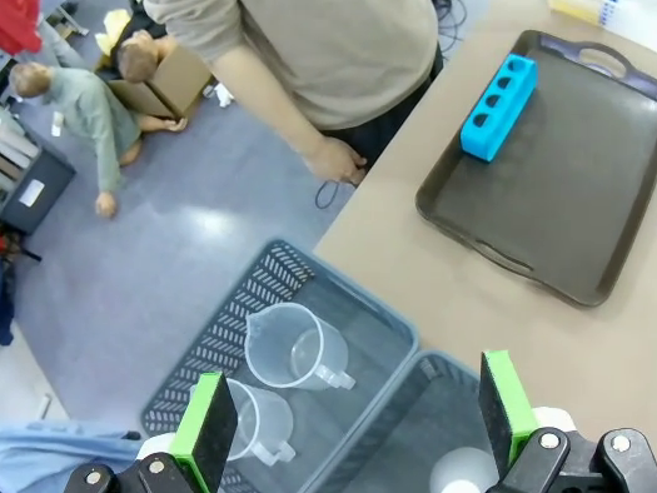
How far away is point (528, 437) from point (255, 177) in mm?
1883

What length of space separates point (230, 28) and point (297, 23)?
0.09 meters

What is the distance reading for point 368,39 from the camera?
63.8 cm

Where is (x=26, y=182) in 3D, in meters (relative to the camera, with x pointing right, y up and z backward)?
(-1.726, 0.372, -2.190)

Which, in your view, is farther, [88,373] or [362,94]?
[88,373]

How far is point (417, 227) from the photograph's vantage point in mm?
620

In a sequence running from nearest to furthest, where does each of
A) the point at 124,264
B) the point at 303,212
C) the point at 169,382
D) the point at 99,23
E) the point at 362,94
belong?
the point at 169,382 → the point at 362,94 → the point at 303,212 → the point at 124,264 → the point at 99,23

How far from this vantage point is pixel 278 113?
70.0cm

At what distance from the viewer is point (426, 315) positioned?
572 mm

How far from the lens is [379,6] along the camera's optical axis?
60.7 cm

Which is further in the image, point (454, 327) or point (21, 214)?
point (21, 214)

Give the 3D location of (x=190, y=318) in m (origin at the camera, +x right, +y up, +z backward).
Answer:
(-0.554, -0.291, -1.763)

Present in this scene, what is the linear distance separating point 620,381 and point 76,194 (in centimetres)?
268.1

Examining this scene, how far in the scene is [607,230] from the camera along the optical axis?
1.707 feet

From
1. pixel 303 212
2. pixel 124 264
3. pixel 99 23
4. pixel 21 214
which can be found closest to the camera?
pixel 303 212

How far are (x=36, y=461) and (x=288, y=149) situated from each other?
60.04 inches

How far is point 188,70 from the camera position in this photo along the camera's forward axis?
2078 millimetres

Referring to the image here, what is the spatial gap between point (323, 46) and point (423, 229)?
304 mm

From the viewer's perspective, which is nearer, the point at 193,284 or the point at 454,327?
the point at 454,327

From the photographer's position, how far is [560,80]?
0.62 m

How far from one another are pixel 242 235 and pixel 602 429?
1.55 metres

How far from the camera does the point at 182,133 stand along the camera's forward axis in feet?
7.21

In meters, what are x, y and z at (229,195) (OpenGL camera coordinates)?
(-0.425, 0.219, -1.920)
